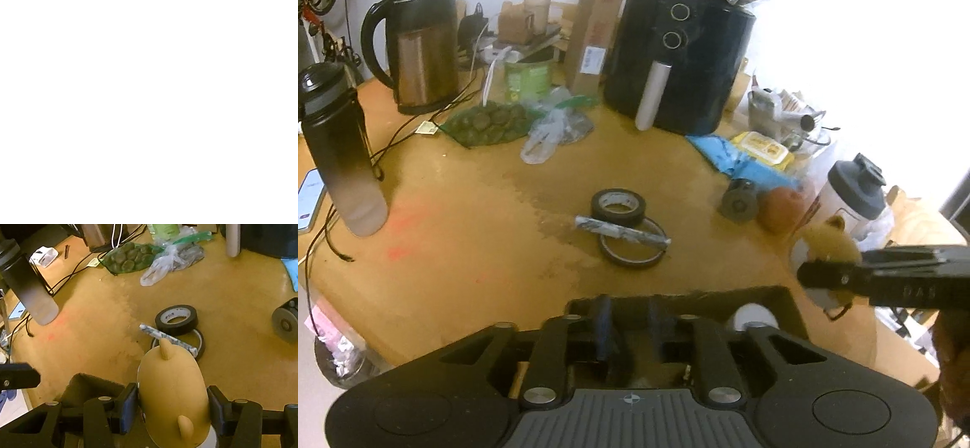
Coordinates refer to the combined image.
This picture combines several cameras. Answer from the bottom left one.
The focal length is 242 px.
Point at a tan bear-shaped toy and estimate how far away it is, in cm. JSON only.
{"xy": [173, 398], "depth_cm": 10.7}
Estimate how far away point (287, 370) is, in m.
0.319
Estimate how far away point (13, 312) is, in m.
0.634
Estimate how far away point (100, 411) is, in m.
0.084
